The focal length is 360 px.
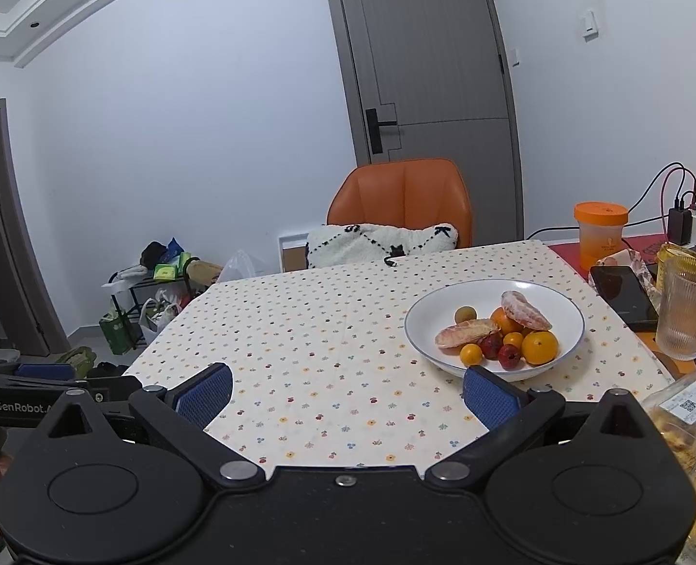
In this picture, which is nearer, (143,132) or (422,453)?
(422,453)

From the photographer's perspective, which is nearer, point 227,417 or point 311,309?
point 227,417

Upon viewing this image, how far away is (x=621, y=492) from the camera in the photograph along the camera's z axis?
40mm

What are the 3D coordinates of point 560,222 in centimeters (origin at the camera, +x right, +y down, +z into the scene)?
(96.3, -26.9, 141.8)

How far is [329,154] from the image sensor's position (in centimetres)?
182.8

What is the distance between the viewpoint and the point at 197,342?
522mm

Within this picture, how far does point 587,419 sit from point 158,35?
2425 mm

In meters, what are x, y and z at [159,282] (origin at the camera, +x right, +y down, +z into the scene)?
(-1.092, 0.000, 1.896)

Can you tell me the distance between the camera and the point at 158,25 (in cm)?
152.8

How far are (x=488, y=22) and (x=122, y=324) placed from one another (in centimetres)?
284.7

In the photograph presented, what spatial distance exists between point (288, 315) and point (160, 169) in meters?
1.813

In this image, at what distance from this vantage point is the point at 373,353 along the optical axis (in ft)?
1.412

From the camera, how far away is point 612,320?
1.170ft

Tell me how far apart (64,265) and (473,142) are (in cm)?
293.9

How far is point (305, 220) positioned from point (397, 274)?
1.394 m

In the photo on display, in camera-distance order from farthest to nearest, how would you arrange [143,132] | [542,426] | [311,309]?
[143,132] → [311,309] → [542,426]

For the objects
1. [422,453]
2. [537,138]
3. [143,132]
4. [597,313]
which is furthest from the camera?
[143,132]

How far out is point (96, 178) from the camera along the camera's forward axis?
6.213 feet

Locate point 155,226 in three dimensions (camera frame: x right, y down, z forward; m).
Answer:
(-1.200, -0.347, 2.010)

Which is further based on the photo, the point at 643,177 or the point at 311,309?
the point at 643,177

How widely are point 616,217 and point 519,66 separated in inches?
56.78

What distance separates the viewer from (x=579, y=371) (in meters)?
0.315

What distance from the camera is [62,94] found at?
1.656 metres
